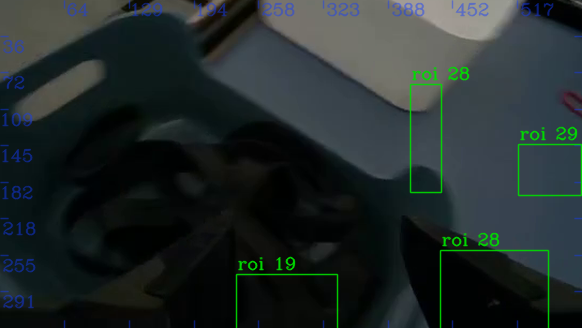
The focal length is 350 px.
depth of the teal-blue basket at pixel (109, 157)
0.204 m
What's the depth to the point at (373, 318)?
0.193 m
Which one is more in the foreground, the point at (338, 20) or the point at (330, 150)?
the point at (330, 150)
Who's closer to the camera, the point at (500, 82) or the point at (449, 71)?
the point at (449, 71)
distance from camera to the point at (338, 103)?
0.284 m
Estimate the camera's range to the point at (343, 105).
0.284 m
